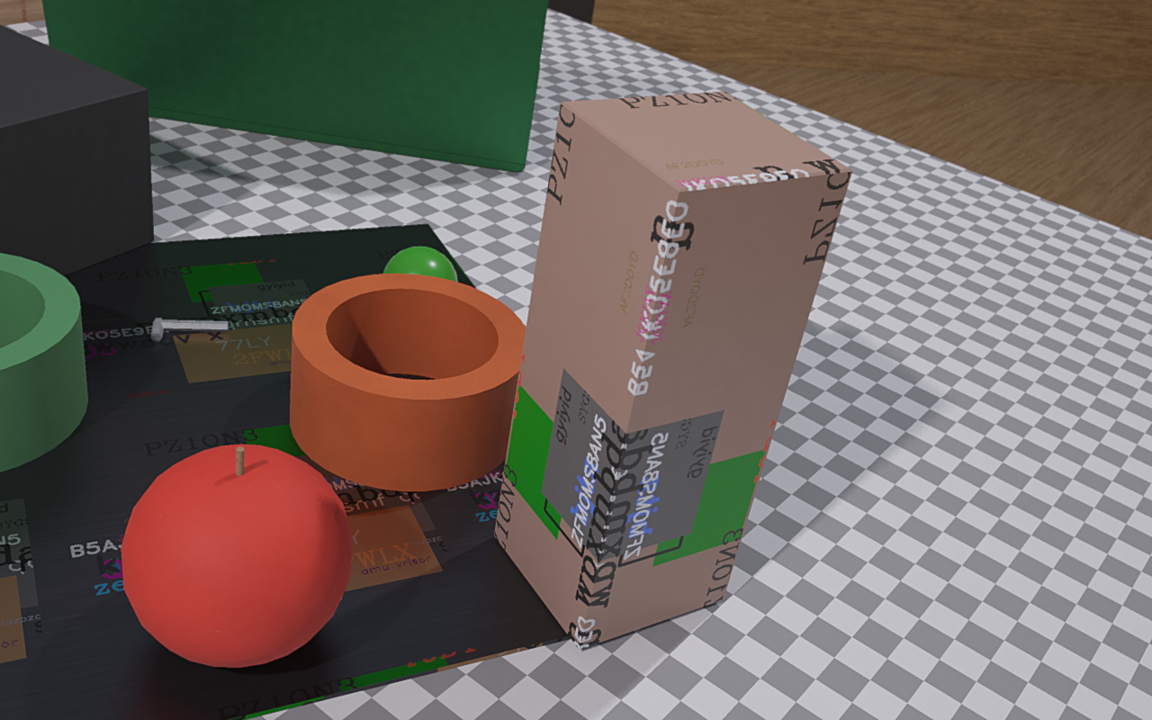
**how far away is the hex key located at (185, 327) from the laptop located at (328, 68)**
0.254 m

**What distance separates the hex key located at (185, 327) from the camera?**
0.575 m

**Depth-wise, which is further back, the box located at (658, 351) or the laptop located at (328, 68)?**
the laptop

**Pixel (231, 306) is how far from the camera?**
0.603 m

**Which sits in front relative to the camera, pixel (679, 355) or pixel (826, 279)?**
pixel (679, 355)

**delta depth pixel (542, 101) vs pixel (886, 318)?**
0.222 m

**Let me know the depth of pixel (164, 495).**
0.381 m

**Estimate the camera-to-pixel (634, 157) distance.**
0.355 m

